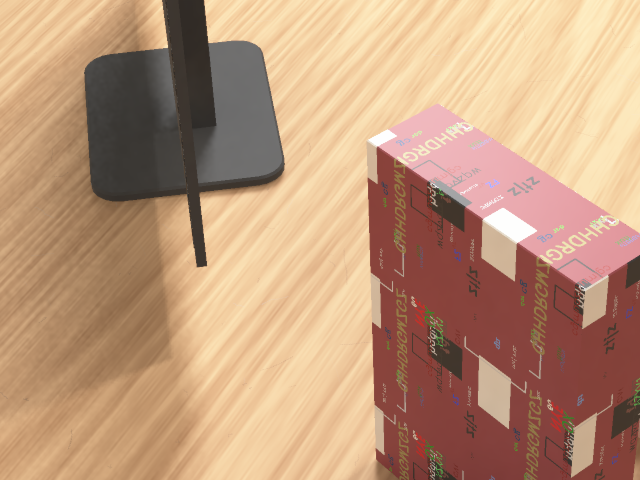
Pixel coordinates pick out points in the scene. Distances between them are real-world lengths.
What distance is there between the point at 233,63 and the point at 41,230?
0.903 ft

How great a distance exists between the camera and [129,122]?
1.576 metres

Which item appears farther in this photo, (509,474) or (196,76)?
(196,76)

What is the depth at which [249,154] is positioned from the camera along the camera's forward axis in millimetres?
1532

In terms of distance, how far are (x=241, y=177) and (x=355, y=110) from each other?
147 millimetres

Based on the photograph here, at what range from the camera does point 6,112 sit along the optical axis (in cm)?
161.3

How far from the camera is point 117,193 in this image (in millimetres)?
1498

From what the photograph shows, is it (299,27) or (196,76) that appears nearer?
(196,76)

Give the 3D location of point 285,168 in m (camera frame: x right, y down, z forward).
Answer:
(-0.030, -0.063, 1.531)

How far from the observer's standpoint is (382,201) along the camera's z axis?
3.586 feet

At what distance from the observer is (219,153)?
1535 mm

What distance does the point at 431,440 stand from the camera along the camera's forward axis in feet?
3.872

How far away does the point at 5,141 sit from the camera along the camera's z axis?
1.579 metres

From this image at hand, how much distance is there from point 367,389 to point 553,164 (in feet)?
1.044

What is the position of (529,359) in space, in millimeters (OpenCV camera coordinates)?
(125, 71, 1037)

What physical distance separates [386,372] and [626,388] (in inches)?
7.78

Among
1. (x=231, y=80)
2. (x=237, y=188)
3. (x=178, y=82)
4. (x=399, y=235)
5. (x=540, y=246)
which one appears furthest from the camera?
(x=231, y=80)
